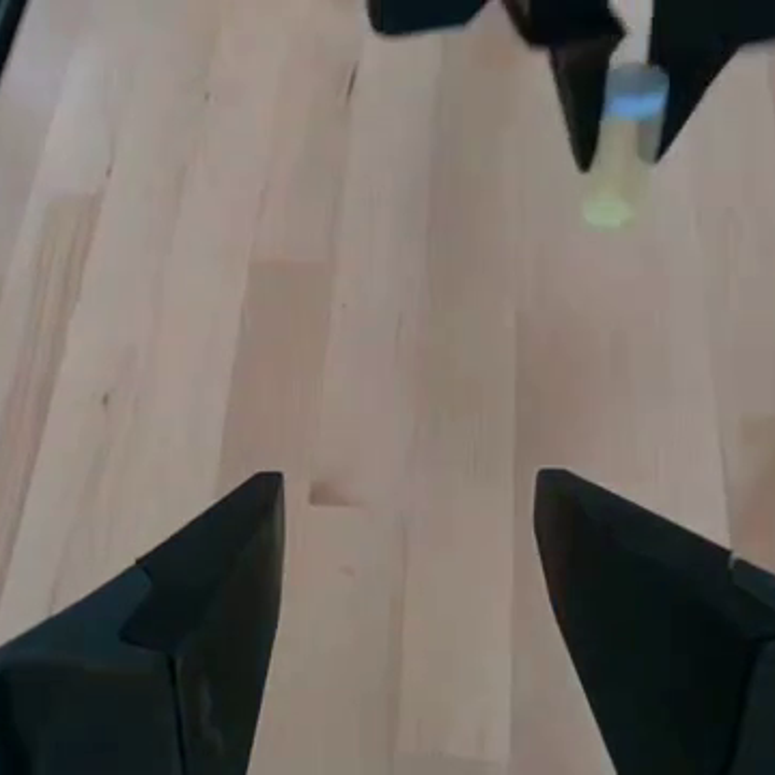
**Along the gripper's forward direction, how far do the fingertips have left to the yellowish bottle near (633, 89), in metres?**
0.168

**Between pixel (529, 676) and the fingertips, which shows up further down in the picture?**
pixel (529, 676)

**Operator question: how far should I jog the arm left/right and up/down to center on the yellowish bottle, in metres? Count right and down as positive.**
+0.085, -0.066

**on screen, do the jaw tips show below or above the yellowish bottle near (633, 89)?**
below

